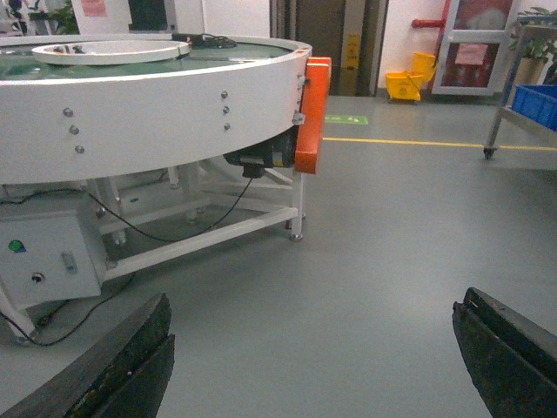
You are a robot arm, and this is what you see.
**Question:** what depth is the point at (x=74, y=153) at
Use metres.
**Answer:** 0.87 m

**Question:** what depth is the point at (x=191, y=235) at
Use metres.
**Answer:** 1.67 m

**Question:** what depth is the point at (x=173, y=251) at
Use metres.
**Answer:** 1.38 m

